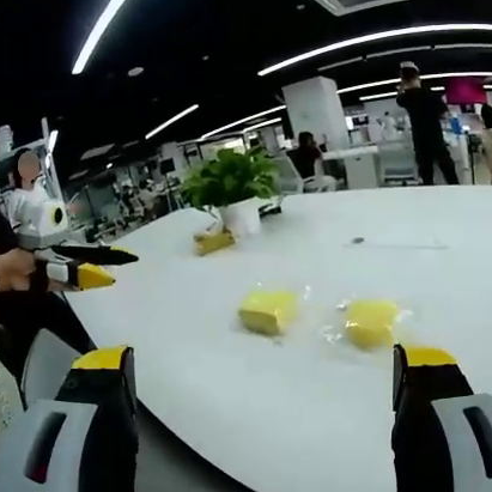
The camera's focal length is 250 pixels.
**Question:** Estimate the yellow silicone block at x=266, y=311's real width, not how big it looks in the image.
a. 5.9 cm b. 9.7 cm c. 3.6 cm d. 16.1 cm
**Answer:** b

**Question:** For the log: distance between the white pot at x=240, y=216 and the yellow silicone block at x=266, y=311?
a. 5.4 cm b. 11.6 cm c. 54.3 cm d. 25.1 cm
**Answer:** c

